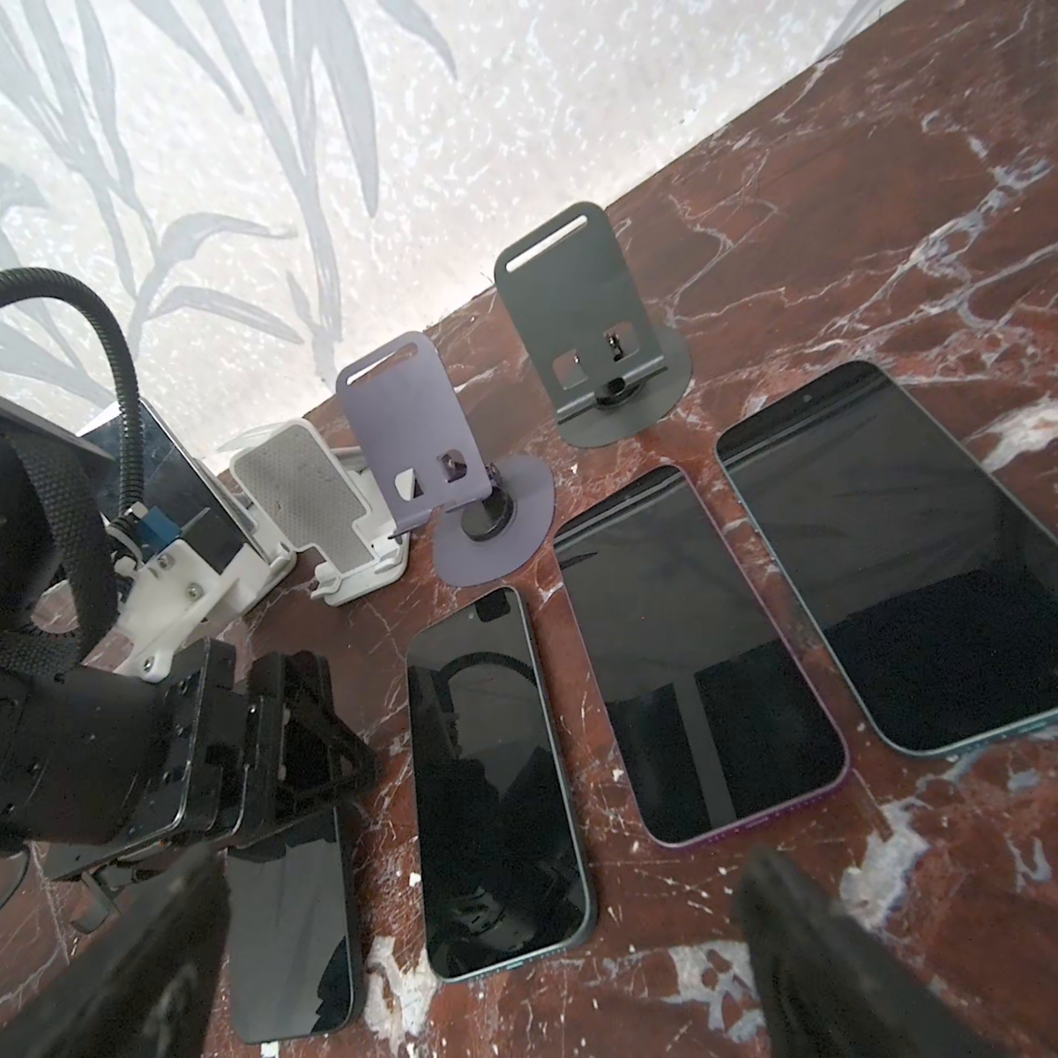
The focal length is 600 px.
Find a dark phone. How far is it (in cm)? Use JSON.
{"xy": [728, 740], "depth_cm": 20.8}
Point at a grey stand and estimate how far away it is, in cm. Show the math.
Position in the image: (611, 361)
Opposite edges: (528, 234), (646, 426)
Span in the image = √((646 - 528)² + (426 - 234)²) = 225 px
Real span ≈ 11.2 cm
Depth = focal length · real span / span in the image = 600 · 11.2 / 225 = 29.9 cm
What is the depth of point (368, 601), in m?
0.376
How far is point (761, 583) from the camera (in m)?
0.239
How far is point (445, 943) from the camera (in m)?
0.229
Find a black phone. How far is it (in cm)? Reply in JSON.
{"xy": [505, 879], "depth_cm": 22.8}
